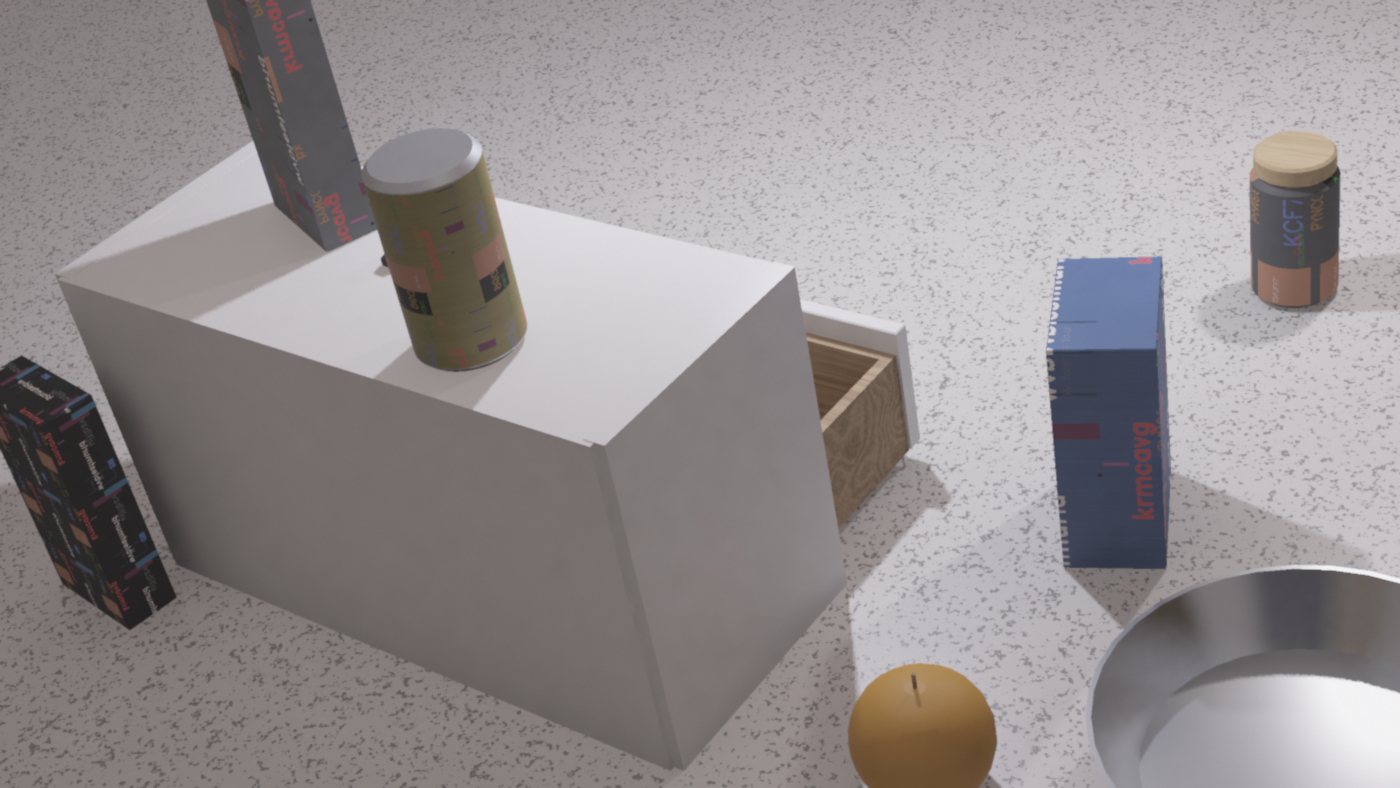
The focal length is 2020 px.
* **camera depth of the surface at (x=999, y=448):** 1.38 m
* **camera depth of the jar at (x=1294, y=219):** 1.40 m
* **camera depth of the box at (x=79, y=494):** 1.31 m
* **camera depth of the surface at (x=48, y=422):** 1.28 m
* **camera depth of the can at (x=445, y=248):** 1.07 m
